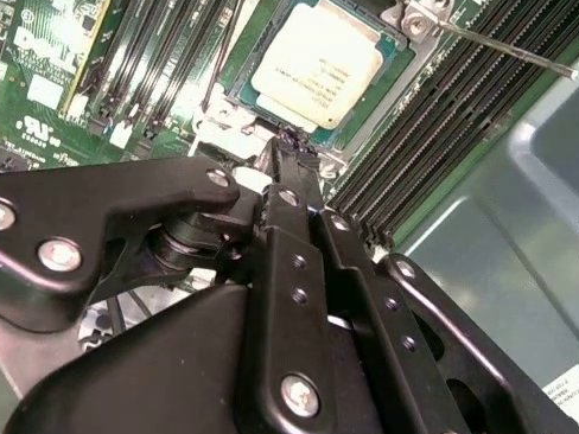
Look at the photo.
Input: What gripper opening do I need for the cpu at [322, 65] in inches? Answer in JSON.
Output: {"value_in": 1.7}
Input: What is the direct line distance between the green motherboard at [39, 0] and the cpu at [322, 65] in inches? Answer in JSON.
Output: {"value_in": 4.5}
